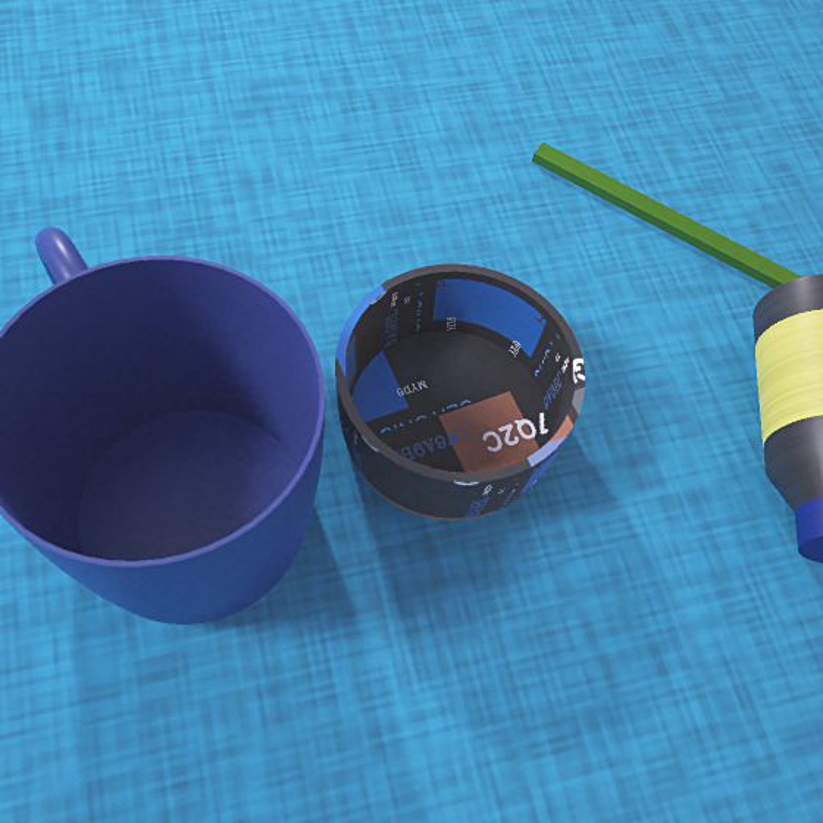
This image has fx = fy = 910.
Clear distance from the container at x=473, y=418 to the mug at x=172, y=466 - 1.1 cm
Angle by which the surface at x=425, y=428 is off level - 0°
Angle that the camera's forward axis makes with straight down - 28°
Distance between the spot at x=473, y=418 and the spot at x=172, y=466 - 10.8 cm
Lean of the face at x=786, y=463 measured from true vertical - 13°
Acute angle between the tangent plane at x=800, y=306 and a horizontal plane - 43°
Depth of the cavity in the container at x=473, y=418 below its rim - 3.5 cm
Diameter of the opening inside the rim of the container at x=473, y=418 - 7.6 cm
